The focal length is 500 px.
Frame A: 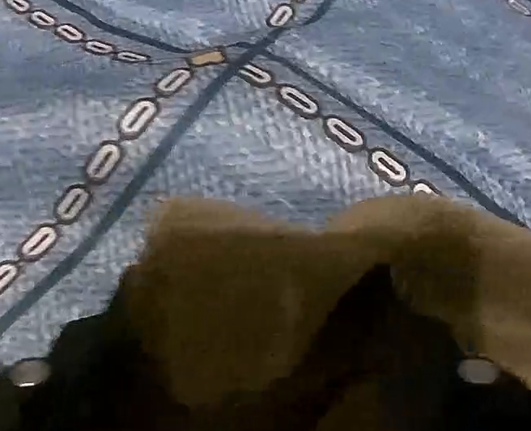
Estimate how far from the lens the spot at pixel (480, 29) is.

~18.4 cm

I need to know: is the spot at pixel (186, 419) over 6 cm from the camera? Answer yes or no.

yes

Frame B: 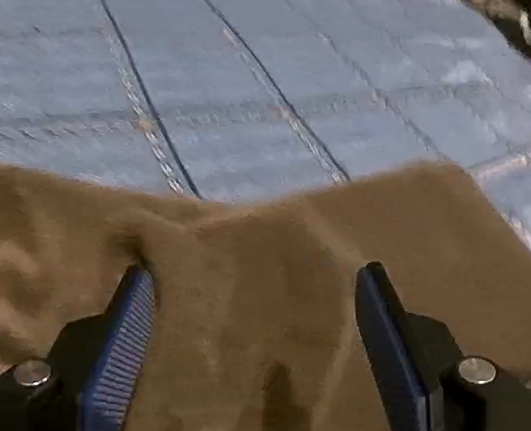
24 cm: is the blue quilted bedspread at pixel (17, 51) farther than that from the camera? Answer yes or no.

yes

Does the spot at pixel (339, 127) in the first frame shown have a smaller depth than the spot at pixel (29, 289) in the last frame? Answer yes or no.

yes

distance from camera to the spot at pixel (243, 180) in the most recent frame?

~35.1 cm

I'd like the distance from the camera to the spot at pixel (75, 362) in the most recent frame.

~8.4 cm

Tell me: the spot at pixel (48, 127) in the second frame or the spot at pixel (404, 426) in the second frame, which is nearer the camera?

the spot at pixel (404, 426) in the second frame

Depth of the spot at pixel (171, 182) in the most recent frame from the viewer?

~32.6 cm

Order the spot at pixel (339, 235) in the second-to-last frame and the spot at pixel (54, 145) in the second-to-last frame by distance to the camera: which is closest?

the spot at pixel (339, 235) in the second-to-last frame

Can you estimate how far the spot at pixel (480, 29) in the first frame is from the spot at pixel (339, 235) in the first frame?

~13.3 cm

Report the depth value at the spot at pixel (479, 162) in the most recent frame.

~48.5 cm

